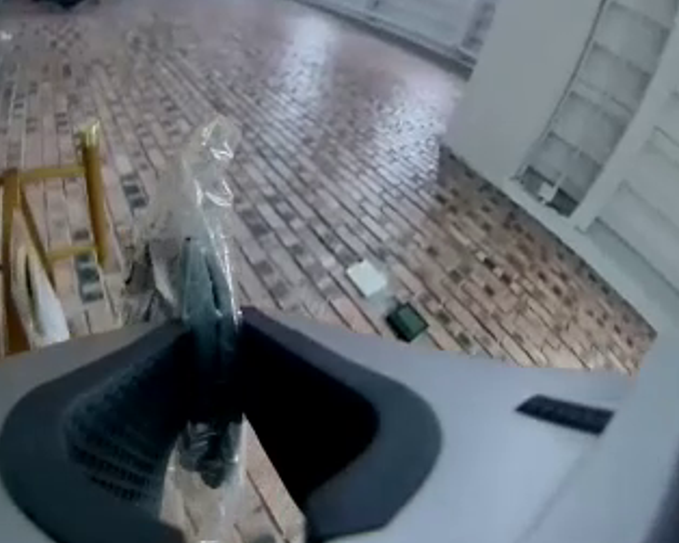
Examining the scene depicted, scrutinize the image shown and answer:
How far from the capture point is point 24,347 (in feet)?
0.750

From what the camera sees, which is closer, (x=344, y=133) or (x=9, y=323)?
(x=9, y=323)

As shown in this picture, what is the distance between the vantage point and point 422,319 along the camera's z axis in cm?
93.7

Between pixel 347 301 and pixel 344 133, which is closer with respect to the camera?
pixel 347 301

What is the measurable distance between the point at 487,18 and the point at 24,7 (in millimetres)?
5687

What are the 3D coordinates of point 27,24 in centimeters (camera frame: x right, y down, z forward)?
(-221.8, -170.5, 115.3)

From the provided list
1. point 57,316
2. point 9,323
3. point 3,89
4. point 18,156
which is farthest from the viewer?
point 3,89

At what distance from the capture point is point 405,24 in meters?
4.308

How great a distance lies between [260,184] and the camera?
1.033 metres

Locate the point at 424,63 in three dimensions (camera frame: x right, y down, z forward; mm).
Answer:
(1063, -2086, 3170)

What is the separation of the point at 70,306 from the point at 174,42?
2.015 meters

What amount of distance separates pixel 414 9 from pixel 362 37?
1.888 meters

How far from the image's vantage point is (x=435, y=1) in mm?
3953

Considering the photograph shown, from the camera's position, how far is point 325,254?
957 millimetres

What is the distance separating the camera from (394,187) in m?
1.310

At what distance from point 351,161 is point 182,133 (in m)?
0.698

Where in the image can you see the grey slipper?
[204, 295]

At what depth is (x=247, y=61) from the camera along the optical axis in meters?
1.728
